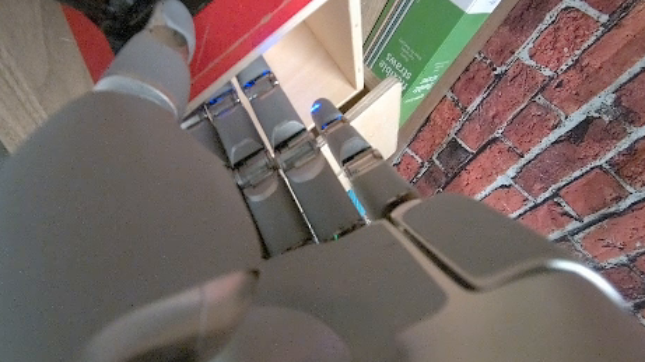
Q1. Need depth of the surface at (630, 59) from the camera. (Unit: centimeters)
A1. It's about 53.8 centimeters away.

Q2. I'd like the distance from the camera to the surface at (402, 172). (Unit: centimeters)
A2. It's roughly 93.5 centimeters from the lens.

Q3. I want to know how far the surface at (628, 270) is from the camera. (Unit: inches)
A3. The camera is 25.5 inches from the surface at (628, 270).

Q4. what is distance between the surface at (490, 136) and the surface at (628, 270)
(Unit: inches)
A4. About 12.1 inches apart.

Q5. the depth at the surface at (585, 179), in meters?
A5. Its depth is about 0.642 meters.

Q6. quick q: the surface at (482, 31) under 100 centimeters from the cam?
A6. Yes.

